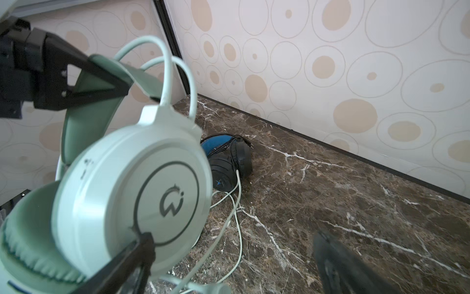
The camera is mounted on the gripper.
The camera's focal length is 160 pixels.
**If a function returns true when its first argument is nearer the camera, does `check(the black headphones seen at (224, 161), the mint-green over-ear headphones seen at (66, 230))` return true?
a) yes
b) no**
b) no

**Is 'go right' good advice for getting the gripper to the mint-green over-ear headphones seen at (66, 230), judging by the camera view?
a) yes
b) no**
b) no

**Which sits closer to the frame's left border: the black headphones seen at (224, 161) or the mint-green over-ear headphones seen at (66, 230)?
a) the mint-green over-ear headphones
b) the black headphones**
a) the mint-green over-ear headphones

